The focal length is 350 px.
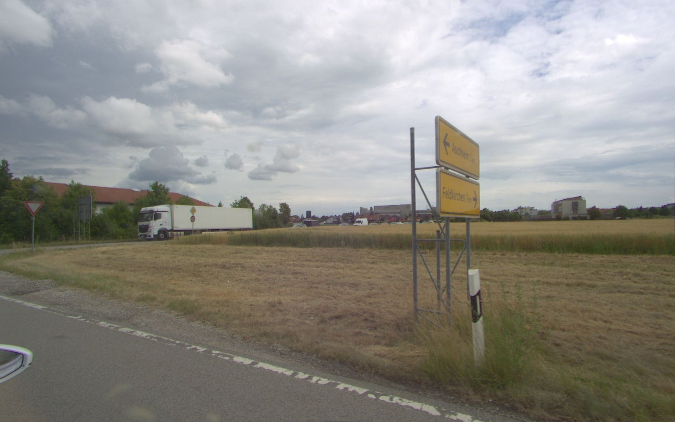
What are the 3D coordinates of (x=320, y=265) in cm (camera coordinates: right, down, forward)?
(-65, 174, 1302)

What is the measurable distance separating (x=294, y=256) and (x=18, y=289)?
32.0 feet

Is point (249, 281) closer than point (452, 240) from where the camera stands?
Yes

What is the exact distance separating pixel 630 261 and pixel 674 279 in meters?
4.52

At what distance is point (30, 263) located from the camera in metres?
13.9

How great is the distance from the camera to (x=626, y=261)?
12970mm

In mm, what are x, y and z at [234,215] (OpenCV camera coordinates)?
(-14685, -256, 49117)

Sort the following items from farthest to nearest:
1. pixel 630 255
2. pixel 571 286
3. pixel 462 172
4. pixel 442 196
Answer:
pixel 630 255 > pixel 571 286 > pixel 462 172 > pixel 442 196

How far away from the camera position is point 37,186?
38.7 metres

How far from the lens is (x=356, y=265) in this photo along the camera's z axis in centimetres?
1279

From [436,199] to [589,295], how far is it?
581 centimetres

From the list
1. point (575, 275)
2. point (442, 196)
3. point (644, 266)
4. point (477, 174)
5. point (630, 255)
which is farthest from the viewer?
point (630, 255)

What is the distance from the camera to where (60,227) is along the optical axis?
39765 millimetres

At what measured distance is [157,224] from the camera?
38.5m

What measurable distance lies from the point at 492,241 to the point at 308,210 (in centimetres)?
5918

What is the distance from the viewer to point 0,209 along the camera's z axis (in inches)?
1626

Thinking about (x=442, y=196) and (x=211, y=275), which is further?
(x=211, y=275)

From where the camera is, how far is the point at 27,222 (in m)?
36.8

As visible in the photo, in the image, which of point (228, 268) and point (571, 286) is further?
point (228, 268)

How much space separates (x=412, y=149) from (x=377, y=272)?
6962 mm

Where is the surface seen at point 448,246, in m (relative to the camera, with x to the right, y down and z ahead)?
(6.05, 1.52, 18.96)

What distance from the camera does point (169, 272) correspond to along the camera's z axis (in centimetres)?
1131

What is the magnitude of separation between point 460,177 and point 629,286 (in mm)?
6628
